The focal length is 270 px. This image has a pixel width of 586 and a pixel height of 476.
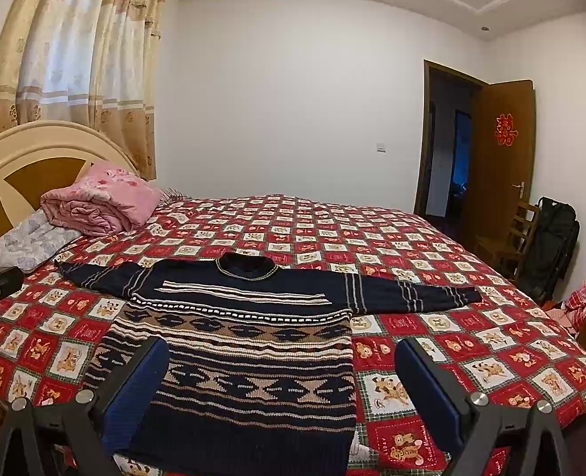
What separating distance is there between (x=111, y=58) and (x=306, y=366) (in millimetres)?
1900

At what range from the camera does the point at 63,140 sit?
903mm

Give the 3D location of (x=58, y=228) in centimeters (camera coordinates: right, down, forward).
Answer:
(-97.9, -6.6, 82.9)

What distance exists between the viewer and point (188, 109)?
2.116 metres

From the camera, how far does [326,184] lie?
2447 mm

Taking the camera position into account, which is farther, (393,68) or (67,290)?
(393,68)

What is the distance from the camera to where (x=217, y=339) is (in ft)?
1.413

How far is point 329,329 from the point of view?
0.477 meters

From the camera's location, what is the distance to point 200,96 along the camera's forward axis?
2093mm

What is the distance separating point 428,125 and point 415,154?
356 millimetres

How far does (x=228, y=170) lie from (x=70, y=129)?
148.0cm

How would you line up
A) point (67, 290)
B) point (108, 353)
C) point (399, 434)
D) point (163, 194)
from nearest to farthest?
point (399, 434), point (108, 353), point (67, 290), point (163, 194)

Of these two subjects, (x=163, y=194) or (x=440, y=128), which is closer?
(x=163, y=194)

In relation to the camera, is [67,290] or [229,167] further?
[229,167]

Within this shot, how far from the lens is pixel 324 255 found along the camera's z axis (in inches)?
32.74

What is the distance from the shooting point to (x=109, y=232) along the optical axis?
92.1 cm

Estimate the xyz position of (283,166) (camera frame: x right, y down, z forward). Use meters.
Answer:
(-0.084, -0.639, 2.361)

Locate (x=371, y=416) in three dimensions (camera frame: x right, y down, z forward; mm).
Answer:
(111, 239, 300)

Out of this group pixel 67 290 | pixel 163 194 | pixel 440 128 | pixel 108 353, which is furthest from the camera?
pixel 440 128

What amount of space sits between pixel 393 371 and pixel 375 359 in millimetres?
40

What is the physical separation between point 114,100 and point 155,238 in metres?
1.165

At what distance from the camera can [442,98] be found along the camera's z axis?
3.545 meters

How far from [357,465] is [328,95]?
99.76 inches
